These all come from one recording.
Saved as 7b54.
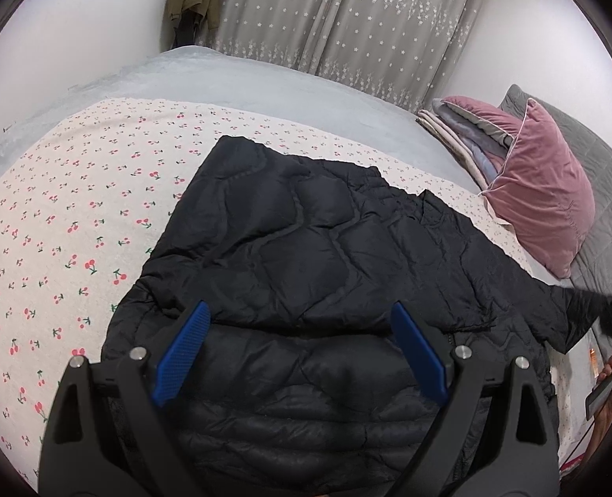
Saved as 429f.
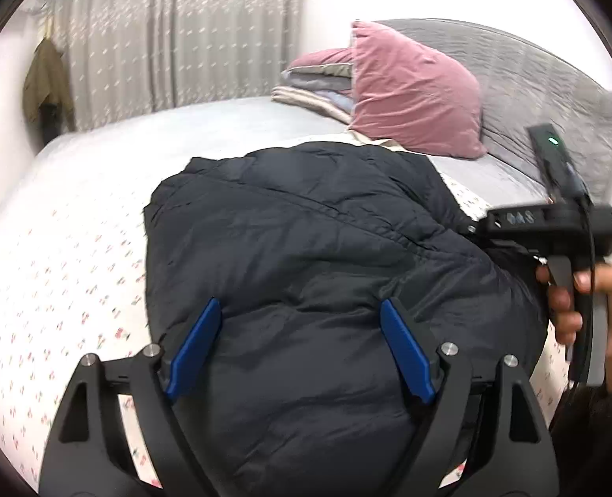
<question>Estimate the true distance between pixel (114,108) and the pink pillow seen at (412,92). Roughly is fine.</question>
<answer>Taking depth into account, pixel (114,108) and the pink pillow seen at (412,92) are 87 in apart.</answer>
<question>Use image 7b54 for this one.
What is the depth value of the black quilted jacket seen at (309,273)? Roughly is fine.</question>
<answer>The depth of the black quilted jacket seen at (309,273) is 7 in.</answer>
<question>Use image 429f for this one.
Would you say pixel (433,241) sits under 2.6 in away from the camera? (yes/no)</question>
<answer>No</answer>
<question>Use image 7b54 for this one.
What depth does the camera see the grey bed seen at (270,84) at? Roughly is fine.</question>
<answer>From the lens, the grey bed seen at (270,84) is about 26 in away.</answer>
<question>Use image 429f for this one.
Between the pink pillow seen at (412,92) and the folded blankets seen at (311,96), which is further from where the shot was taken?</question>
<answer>Checking the folded blankets seen at (311,96) against the pink pillow seen at (412,92), the farther from the camera turns out to be the folded blankets.</answer>
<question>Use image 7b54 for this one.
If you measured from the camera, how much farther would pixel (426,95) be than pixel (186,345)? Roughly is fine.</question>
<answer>The difference in camera distance, pixel (426,95) minus pixel (186,345), is 68 in.</answer>
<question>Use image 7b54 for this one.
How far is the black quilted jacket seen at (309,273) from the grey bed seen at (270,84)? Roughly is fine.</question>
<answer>The black quilted jacket seen at (309,273) and the grey bed seen at (270,84) are 30 in apart.</answer>
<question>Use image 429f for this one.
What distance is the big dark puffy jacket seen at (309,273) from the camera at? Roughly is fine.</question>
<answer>The big dark puffy jacket seen at (309,273) appears at a camera distance of 6 in.</answer>
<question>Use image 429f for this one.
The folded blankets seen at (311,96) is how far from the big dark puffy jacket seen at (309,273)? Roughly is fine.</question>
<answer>The straight-line distance between the big dark puffy jacket seen at (309,273) and the folded blankets seen at (311,96) is 41 in.</answer>
